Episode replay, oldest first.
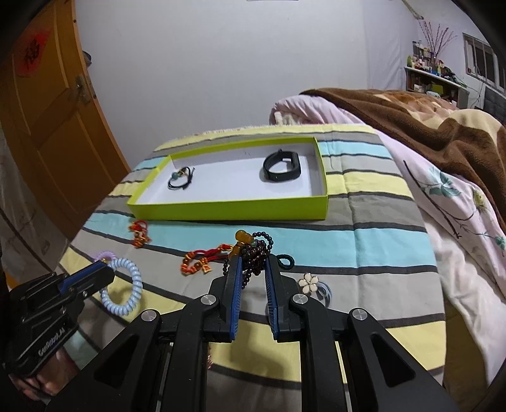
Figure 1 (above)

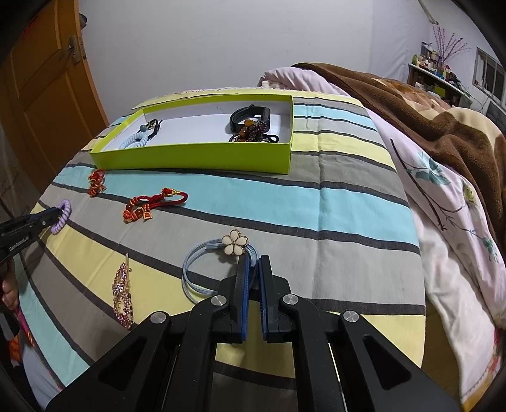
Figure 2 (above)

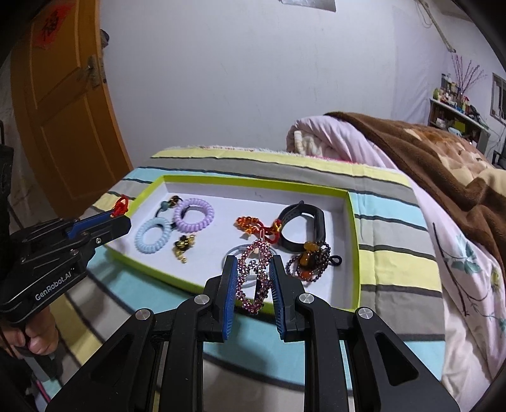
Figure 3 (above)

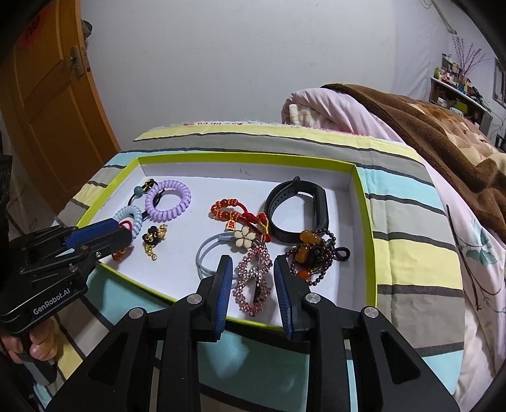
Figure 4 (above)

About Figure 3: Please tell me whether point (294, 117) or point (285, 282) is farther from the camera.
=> point (294, 117)
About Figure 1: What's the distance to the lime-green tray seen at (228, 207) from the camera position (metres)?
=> approximately 0.213 m
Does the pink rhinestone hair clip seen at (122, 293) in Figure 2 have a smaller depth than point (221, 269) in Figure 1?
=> yes
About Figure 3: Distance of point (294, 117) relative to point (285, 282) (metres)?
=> approximately 1.323 m
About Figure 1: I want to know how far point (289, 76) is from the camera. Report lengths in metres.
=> approximately 1.126 m
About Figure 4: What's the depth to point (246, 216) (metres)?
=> approximately 0.164 m
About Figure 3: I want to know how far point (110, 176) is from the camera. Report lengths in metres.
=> approximately 0.899 m
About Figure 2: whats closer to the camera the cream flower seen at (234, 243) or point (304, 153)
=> the cream flower seen at (234, 243)
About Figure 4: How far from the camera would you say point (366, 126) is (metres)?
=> approximately 0.346 m
